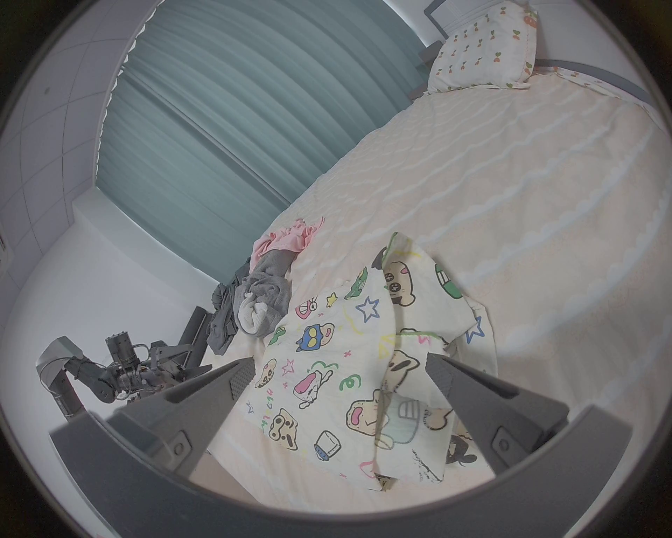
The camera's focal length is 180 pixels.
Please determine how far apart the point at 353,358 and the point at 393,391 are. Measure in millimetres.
Approx. 49 mm
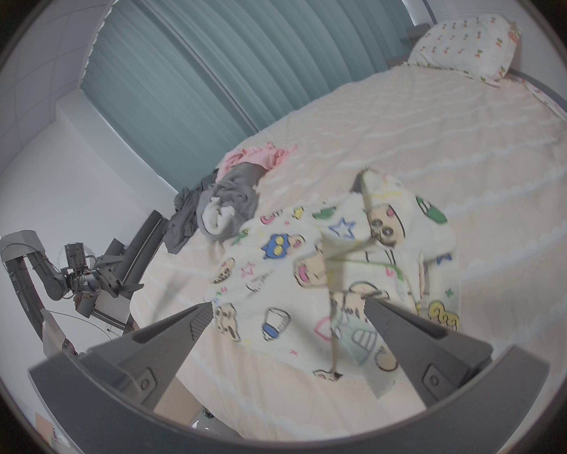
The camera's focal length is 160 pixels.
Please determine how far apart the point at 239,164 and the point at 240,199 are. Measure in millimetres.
Approx. 147 mm
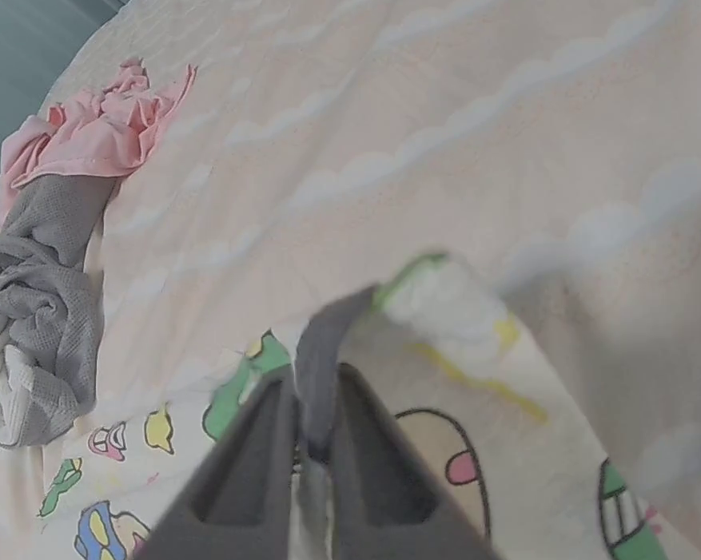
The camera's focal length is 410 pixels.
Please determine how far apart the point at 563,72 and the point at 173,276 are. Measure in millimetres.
Approx. 249 mm
